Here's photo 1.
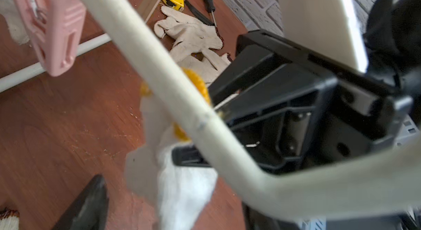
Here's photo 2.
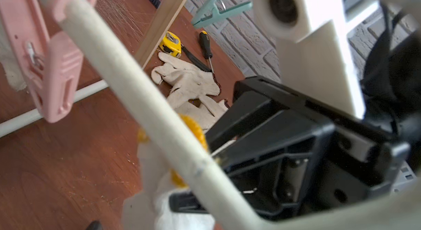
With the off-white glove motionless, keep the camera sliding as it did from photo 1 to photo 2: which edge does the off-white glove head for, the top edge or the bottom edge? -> The bottom edge
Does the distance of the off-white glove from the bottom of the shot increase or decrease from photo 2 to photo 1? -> Increase
